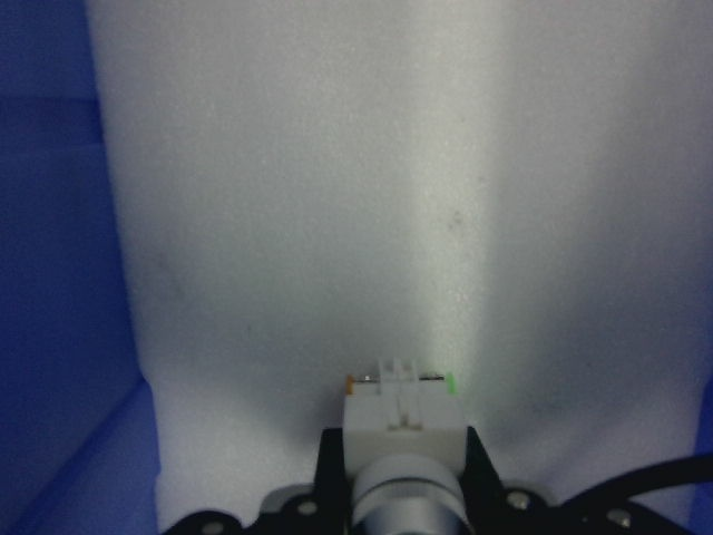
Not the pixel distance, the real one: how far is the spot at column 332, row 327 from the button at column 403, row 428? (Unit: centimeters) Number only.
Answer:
5.0
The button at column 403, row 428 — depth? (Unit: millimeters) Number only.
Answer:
136
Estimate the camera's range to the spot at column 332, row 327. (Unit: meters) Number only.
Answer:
0.176
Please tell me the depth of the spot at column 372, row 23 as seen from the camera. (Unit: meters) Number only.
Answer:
0.149
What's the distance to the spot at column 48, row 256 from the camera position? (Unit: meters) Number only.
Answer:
0.131
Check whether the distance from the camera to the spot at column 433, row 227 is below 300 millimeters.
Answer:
yes
